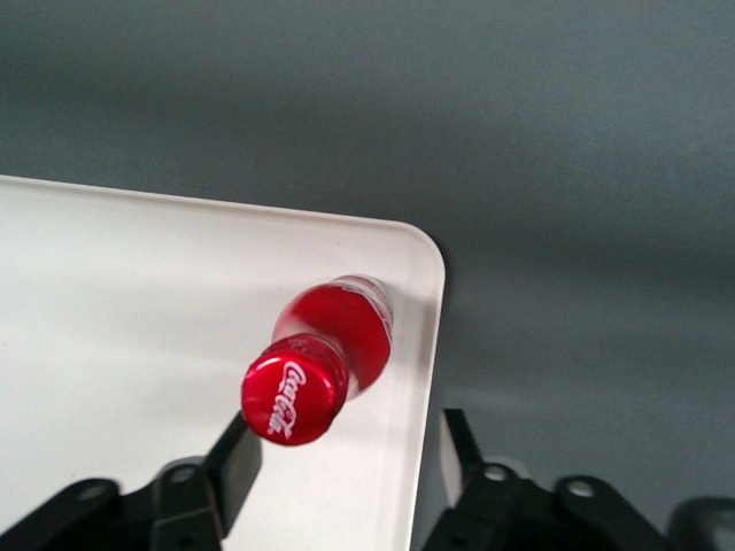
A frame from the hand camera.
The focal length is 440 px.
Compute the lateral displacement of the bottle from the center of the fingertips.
Left 0.3 centimeters
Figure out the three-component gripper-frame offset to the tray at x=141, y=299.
Left 15.3 centimeters, up 1.7 centimeters, forward 15.6 centimeters
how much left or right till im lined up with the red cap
Left 1.1 centimeters
